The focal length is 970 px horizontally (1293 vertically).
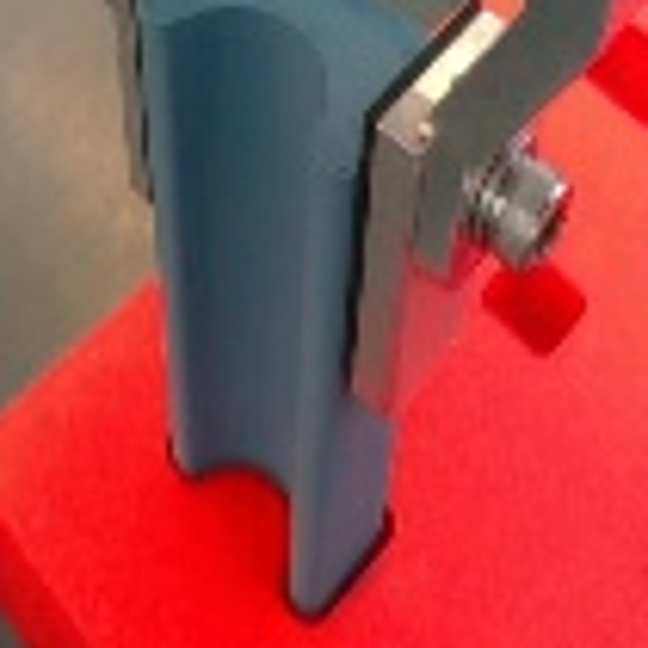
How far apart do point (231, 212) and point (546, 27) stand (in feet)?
0.19

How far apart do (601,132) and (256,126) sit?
13.6 centimetres

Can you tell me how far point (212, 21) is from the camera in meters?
0.13

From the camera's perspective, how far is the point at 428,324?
0.13 metres

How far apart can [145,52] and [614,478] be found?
0.386 feet

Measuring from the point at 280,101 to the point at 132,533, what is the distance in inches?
2.92

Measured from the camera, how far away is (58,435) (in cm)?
18.6

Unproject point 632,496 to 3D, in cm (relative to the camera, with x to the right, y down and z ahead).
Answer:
(6.1, 2.6, 19.7)

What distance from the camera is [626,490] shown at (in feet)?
0.65

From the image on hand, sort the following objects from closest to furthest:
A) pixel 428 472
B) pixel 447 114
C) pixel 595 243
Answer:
1. pixel 447 114
2. pixel 428 472
3. pixel 595 243

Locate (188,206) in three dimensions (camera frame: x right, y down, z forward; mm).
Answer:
(-21, -13, 145)

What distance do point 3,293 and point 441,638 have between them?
15.0 centimetres

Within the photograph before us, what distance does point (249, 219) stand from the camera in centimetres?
14.8

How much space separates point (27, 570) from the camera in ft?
0.59

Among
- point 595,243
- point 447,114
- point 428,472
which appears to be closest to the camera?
point 447,114

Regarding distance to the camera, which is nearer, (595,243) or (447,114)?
(447,114)

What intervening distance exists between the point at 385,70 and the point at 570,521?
9.6 cm

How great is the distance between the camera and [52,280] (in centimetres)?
26.8

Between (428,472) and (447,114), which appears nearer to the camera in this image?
(447,114)

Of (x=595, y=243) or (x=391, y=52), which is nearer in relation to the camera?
(x=391, y=52)

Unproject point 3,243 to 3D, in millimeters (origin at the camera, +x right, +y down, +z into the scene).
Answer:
(-92, -17, 272)

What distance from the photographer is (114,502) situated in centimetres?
18.1

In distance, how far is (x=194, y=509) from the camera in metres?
0.18
